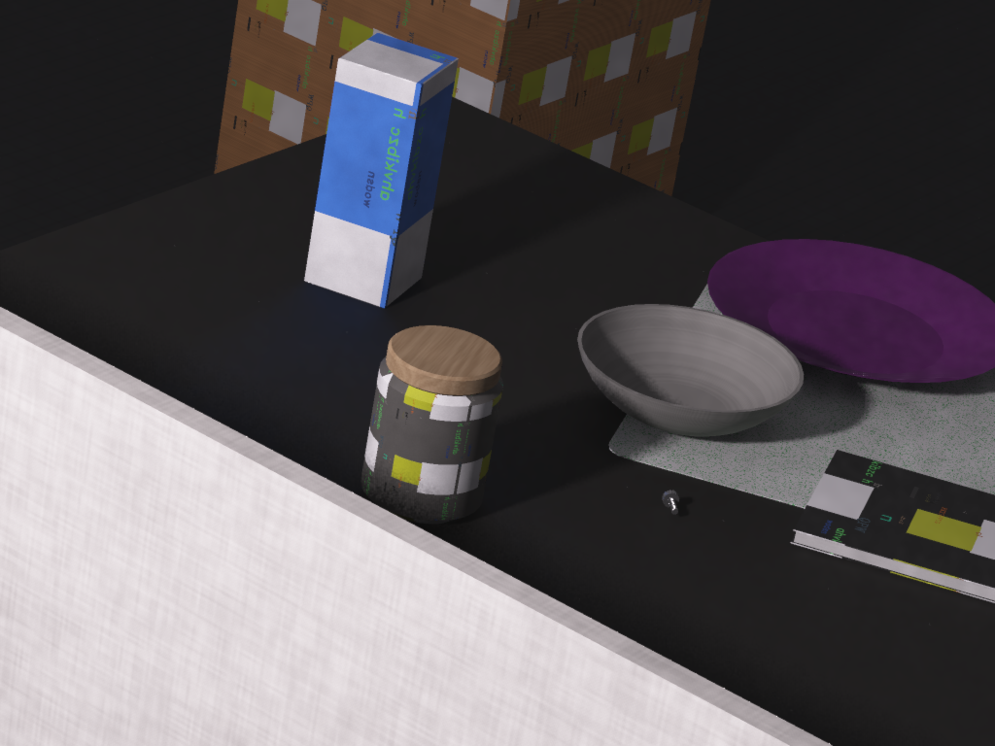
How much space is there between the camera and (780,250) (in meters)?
3.148

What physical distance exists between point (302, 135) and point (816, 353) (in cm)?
209.3

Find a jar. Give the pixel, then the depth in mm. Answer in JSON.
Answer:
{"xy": [432, 424], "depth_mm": 2651}

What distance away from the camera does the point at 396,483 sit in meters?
2.677

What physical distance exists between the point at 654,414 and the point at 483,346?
19.2cm

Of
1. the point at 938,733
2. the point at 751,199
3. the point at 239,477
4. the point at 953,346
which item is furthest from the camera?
the point at 751,199

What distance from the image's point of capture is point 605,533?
8.929 feet

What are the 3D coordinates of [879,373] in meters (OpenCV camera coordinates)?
(0.298, 0.000, 3.011)

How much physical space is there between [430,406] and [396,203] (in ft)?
1.108

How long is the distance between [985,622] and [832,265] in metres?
0.532

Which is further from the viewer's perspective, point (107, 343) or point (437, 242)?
point (437, 242)

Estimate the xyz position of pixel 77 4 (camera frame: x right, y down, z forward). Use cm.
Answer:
(-63.6, -55.8, 584.4)

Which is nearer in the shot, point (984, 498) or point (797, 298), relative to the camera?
point (984, 498)

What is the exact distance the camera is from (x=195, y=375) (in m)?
2.835

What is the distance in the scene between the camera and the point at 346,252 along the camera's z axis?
9.771 ft

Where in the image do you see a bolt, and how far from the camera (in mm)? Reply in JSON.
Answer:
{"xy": [670, 500], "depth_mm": 2764}

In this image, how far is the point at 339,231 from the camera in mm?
2974

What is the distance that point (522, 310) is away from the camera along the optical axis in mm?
3020

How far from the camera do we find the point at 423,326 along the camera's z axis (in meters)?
2.701
